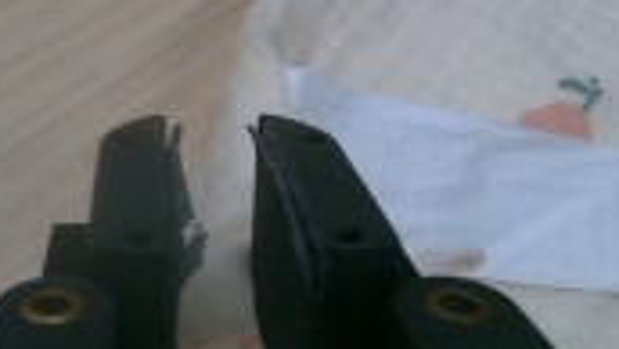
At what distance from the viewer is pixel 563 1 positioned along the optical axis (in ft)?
0.664

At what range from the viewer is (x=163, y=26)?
161 mm

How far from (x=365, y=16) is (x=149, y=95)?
5.6 centimetres

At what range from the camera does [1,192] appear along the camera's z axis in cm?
13.0

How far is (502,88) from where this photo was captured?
7.12 inches

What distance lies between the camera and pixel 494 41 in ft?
0.616

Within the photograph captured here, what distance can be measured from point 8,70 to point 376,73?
0.077 metres

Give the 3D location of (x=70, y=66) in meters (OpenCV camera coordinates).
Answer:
(-0.047, -0.021, 0.149)

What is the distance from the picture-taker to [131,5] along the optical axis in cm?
16.1

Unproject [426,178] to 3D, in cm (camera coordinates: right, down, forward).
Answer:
(2.1, 0.0, 15.6)

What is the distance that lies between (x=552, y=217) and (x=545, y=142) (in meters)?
0.018

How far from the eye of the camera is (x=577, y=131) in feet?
0.592

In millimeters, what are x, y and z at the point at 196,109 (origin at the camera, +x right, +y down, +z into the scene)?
(-22, -13, 152)

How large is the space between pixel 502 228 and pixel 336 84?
42mm

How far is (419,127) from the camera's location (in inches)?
6.54

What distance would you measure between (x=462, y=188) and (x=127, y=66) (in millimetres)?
68

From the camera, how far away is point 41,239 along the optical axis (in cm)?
12.9
